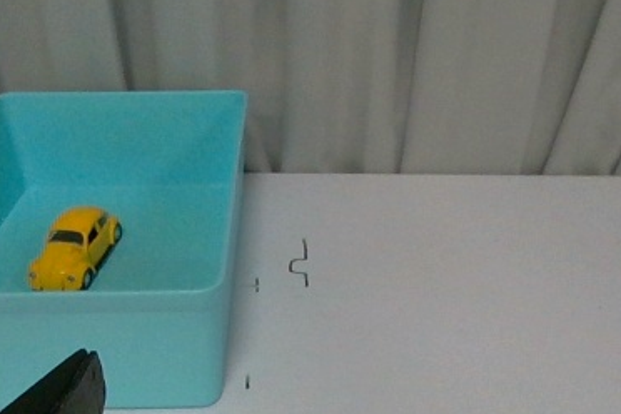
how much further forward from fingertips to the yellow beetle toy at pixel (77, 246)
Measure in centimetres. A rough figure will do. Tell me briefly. 35 centimeters ahead.
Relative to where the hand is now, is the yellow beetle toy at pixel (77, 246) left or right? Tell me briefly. For the yellow beetle toy at pixel (77, 246), it's left.
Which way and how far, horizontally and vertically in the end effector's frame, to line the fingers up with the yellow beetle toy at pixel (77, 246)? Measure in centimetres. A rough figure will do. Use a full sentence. Move the gripper 18 centimeters to the left and 20 centimeters down.
